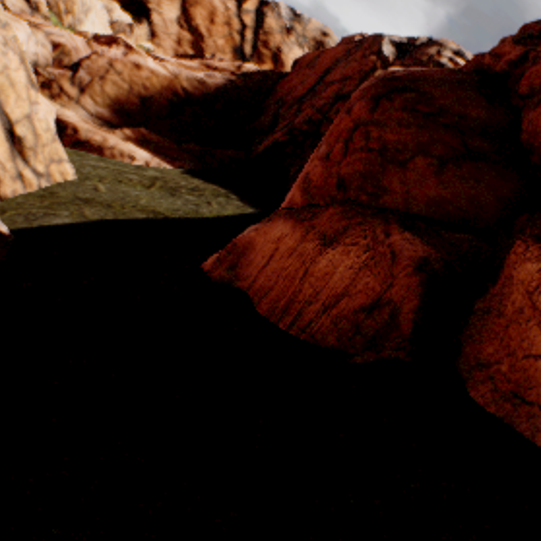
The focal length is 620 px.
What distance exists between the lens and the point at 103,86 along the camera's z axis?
32.3m

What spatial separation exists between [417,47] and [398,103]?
24344 millimetres

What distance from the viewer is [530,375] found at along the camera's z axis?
24.1 feet

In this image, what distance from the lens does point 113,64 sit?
3281cm

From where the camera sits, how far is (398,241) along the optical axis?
34.3 ft

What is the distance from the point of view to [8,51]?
21.4 meters

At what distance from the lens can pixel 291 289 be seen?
1204 cm

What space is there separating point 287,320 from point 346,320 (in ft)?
4.68

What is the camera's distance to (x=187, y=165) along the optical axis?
29145mm

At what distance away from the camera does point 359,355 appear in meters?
10.3

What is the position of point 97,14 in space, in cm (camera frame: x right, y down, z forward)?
(-1295, -1975, 4975)

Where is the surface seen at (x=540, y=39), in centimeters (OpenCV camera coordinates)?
(546, -465, 1199)

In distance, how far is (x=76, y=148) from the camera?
27936mm

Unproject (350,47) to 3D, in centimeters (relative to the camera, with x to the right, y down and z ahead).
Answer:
(479, -1292, 3573)

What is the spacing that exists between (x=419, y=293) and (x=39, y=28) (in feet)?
106
